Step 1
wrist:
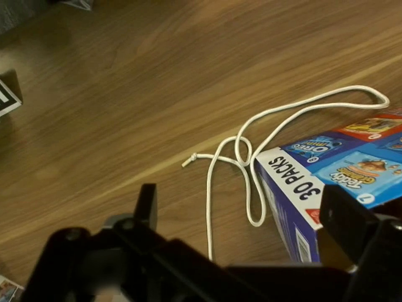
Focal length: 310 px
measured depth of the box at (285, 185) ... 379 millimetres.
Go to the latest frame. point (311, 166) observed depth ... 400 millimetres.
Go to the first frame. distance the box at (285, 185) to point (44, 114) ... 389 millimetres.
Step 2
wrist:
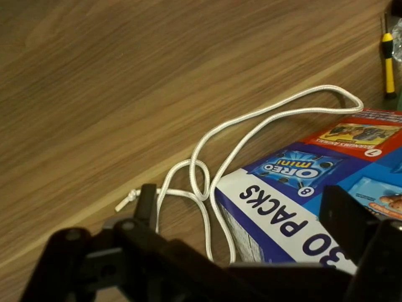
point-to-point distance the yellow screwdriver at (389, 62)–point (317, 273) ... 418 millimetres.
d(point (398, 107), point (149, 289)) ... 461 millimetres.
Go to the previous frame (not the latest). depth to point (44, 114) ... 490 millimetres.
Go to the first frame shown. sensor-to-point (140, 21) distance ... 463 millimetres.
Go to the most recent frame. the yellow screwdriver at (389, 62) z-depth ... 422 millimetres.
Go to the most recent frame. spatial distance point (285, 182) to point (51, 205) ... 257 millimetres.
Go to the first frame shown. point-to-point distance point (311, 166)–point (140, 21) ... 324 millimetres.
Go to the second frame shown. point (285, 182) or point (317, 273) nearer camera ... Point (317, 273).
